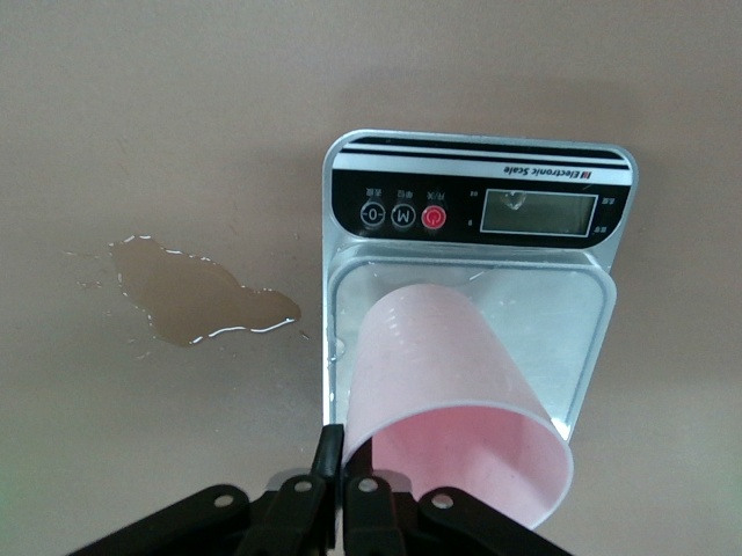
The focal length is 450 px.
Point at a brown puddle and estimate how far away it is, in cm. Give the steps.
Pixel: (196, 298)
Edges: (117, 274), (269, 330)
Apparent size = √((269 - 117)² + (330 - 274)²) = 162 px
Physical size ≈ 8.9 cm
Depth = focal length · physical size / apparent size = 450 · 8.9 / 162 = 24.7 cm
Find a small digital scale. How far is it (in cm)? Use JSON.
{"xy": [481, 204], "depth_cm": 21.6}
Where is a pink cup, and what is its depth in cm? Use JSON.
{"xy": [452, 395], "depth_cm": 11.8}
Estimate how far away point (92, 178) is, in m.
0.22
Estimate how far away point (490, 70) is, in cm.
20.4
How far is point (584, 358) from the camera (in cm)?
25.0
